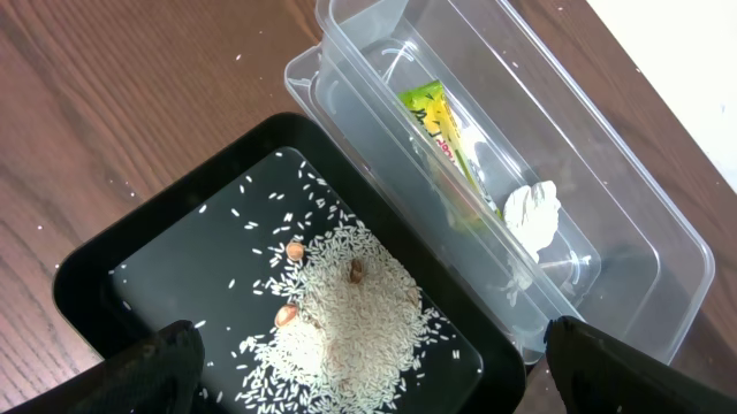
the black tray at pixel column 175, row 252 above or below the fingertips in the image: above
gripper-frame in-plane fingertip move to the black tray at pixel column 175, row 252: left: 13.9cm and down: 7.0cm
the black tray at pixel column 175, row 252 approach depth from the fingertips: 15.1cm
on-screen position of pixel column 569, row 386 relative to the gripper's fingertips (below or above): below
